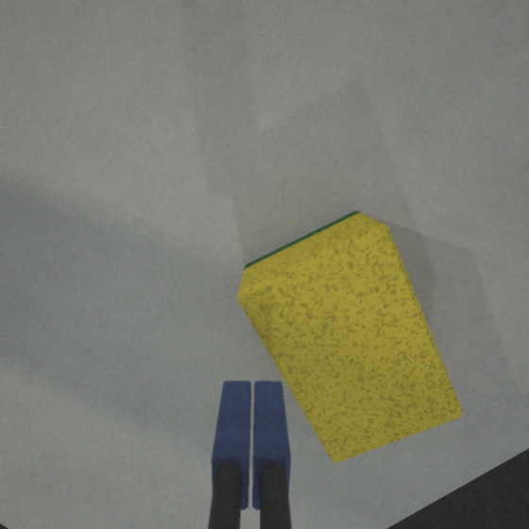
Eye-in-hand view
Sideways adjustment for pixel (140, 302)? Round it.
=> 6 cm left.
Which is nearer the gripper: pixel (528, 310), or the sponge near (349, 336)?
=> The sponge near (349, 336).
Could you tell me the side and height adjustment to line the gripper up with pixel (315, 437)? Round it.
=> 4 cm right and 7 cm down.
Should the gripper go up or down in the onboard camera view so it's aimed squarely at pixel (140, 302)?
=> Up.
